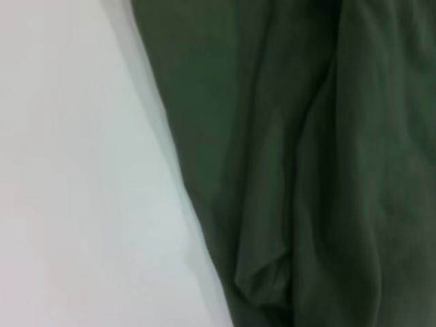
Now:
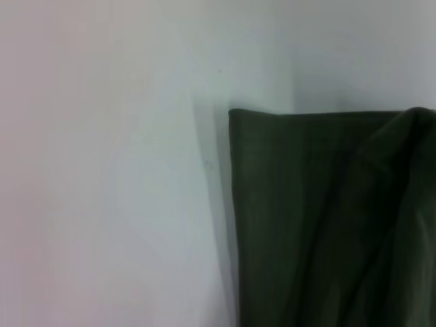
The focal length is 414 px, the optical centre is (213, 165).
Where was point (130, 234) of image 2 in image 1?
[44, 108]
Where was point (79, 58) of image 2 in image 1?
out of view
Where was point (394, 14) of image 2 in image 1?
out of view
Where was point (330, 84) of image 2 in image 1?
out of view
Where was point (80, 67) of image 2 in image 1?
out of view
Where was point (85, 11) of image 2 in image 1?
out of view
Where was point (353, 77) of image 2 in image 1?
out of view
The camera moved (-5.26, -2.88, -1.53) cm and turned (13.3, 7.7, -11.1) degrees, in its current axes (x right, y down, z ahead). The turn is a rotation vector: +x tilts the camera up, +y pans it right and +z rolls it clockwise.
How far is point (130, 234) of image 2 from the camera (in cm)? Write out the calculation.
Same point in image 1: (44, 108)
Lens distortion: small
Without the rotation = (44, 108) rotated by (-13.3, -7.7, 11.1) degrees = (-16, 165)
Parallax in x = -16 - 130 = -146 px
Pixels from centre = -16 - 213 = -229 px
Depth = (focal length * move right - pixels from centre * move ahead) / parallax = (414 * (-5.26) - (-229) * (-1.53)) / (-146) = (-2177.64 - 350.37) / (-146) = -2528.01 / (-146) = 17.3 cm
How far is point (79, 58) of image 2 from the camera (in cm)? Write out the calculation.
Same point in image 1: out of view, so can't triangulate
Estimated depth ~ 17.7 cm
